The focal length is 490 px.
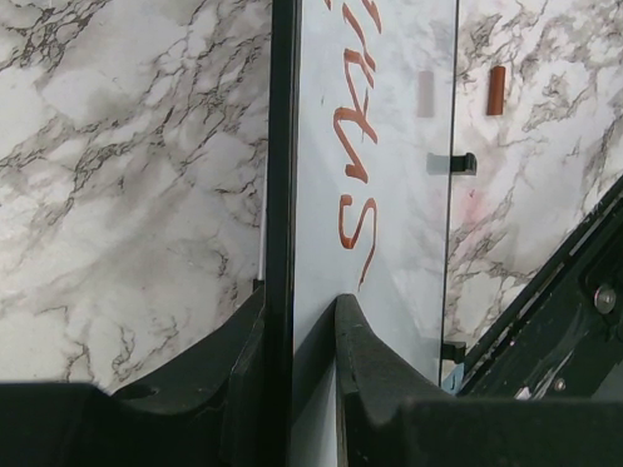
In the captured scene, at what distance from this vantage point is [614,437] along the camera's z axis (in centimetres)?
3.3

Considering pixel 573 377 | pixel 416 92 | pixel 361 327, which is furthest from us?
pixel 573 377

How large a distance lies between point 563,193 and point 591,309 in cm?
12.2

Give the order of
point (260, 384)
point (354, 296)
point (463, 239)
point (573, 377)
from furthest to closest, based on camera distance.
point (573, 377), point (463, 239), point (354, 296), point (260, 384)

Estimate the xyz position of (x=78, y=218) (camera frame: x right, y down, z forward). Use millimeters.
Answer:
(-142, -9, 300)

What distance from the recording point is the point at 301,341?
102mm

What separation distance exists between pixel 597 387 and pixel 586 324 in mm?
69

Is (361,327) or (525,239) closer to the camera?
(361,327)

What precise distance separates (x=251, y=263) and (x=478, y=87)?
0.800 feet

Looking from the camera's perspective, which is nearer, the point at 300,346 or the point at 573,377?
the point at 300,346

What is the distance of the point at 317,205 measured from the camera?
12.7 cm

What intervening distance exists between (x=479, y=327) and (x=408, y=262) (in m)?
0.21

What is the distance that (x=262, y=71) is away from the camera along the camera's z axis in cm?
33.7

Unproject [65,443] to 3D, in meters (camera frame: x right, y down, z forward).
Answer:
(-0.016, 0.014, 0.032)

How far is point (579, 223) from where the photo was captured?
469mm

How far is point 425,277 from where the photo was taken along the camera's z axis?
319 mm

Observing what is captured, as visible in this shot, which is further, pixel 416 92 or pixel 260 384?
pixel 416 92

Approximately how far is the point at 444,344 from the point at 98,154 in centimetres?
29.7

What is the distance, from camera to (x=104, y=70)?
0.988ft

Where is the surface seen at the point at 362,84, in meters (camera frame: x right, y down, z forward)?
(0.017, -0.049, 0.163)

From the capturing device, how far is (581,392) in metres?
0.48

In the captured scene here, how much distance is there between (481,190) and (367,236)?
0.28m

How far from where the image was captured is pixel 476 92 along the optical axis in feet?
1.35
